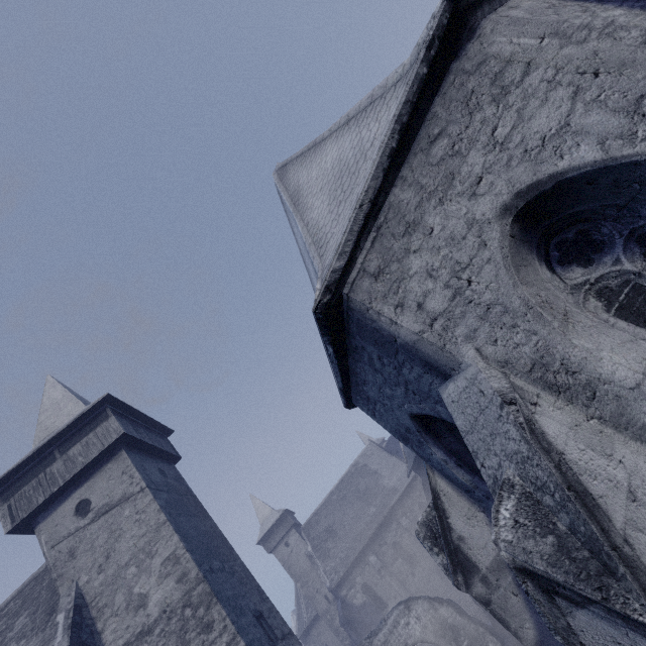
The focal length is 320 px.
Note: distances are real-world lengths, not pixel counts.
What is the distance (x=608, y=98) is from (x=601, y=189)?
0.59 meters

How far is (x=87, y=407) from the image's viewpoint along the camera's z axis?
11227 mm

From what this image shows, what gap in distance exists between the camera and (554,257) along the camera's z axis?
2.80m

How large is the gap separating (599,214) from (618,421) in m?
1.59

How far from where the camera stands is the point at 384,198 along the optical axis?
10.1 feet

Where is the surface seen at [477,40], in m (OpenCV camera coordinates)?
(1.32, -2.41, 2.76)

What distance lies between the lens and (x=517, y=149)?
2514 millimetres

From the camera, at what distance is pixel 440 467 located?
4.51m

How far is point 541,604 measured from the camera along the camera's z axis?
69.0 inches

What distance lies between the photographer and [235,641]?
7.55m

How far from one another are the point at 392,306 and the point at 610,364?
1.63 meters

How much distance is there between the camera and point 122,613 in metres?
8.17

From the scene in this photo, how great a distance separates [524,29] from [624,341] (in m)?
2.58

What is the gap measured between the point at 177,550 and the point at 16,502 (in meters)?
5.39

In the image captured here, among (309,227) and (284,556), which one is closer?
(309,227)

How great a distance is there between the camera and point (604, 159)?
7.31ft

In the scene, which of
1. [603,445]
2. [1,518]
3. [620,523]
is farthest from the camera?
[1,518]

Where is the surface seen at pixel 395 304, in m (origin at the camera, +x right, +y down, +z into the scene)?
(0.68, -0.18, 3.04)

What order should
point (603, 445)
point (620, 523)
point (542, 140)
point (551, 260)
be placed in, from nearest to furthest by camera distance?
1. point (620, 523)
2. point (603, 445)
3. point (542, 140)
4. point (551, 260)

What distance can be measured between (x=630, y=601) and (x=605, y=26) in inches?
142

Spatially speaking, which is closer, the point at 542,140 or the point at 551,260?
the point at 542,140

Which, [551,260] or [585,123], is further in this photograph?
[551,260]

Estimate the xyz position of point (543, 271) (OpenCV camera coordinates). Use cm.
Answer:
(186, -44, 272)
